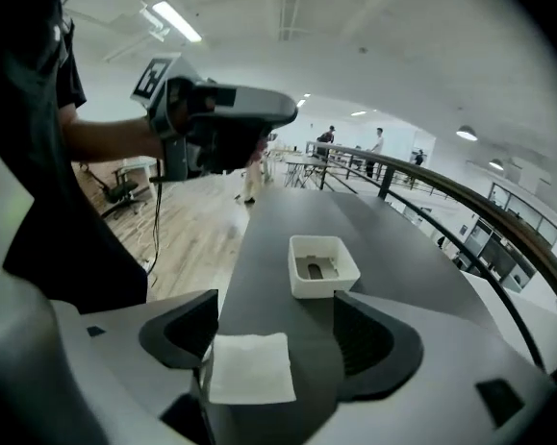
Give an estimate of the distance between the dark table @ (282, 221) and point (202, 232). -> About 153.1 centimeters apart.
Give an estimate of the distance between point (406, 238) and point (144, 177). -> About 458.2 centimeters apart.
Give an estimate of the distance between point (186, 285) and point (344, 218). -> About 130.9 centimeters apart.
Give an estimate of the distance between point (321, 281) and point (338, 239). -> About 14.4 centimeters apart.
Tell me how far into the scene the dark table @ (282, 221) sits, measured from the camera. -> Maybe 54.5 centimeters.
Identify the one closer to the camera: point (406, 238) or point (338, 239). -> Point (338, 239), it seems.
